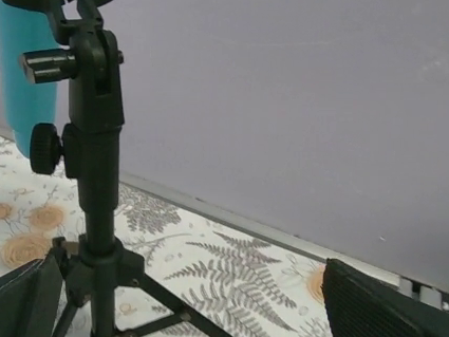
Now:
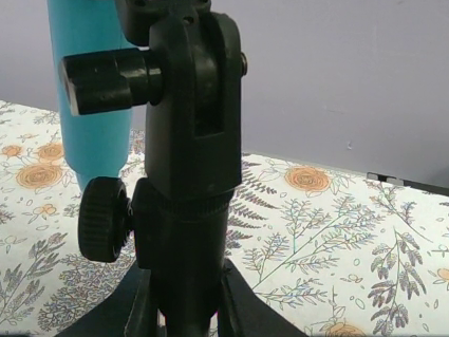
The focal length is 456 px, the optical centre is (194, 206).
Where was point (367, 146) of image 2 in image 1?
[402, 241]
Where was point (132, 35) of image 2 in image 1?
moved
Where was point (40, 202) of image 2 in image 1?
hidden
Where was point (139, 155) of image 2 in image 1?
[144, 234]
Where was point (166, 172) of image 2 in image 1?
moved
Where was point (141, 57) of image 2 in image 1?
moved
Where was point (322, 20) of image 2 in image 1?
[372, 102]
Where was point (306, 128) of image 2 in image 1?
[336, 211]
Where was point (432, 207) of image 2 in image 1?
out of view
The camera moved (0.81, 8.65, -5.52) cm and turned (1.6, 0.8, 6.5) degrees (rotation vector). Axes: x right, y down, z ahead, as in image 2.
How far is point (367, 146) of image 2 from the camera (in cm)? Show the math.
Same point in image 1: (402, 241)
Lens distortion: small
Without the rotation = (402, 241) rotated by (-1.6, -0.8, -6.5) degrees = (398, 230)
Shift in y = 230 - 146 = 84 px
Pixels from centre = 230 - 206 = 24 px
Depth = (focal length * move down - pixels from centre * move ahead) / shift = (456 * 8.65 - 24 * (-5.52)) / 84 = (3944.4 - (-132.48)) / 84 = 4076.88 / 84 = 48.5 cm
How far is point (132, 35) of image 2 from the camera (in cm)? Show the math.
Same point in image 1: it moved, so can't triangulate
Estimated depth: about 9.7 cm
